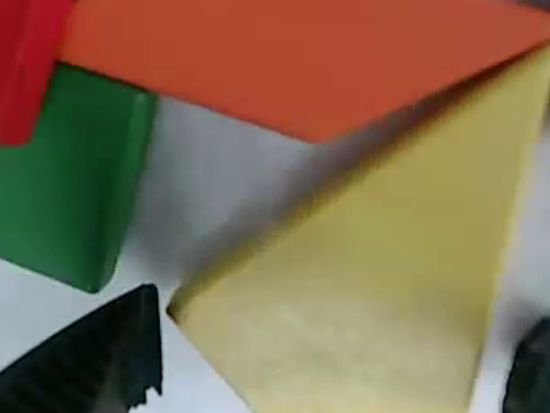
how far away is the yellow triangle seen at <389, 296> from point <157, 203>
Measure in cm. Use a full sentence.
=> The Euclidean distance from point <157, 203> to the yellow triangle seen at <389, 296> measures 4.0 centimetres.
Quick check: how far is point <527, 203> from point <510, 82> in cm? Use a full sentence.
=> The 3D distance between point <527, 203> and point <510, 82> comes to 2.1 centimetres.
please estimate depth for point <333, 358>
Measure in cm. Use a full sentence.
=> The range from the camera to point <333, 358> is 11.6 centimetres.
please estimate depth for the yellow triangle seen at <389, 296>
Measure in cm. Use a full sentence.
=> Relative to the camera, the yellow triangle seen at <389, 296> sits at a depth of 11.2 centimetres.
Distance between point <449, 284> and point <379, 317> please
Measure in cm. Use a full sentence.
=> In the real scene, point <449, 284> and point <379, 317> are separated by 1.1 centimetres, point to point.
